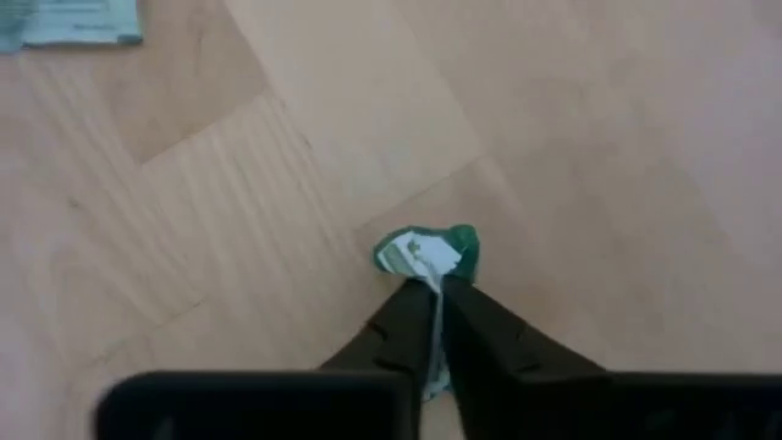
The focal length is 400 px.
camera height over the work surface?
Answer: 12 centimetres
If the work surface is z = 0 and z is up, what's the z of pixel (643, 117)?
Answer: 0 centimetres
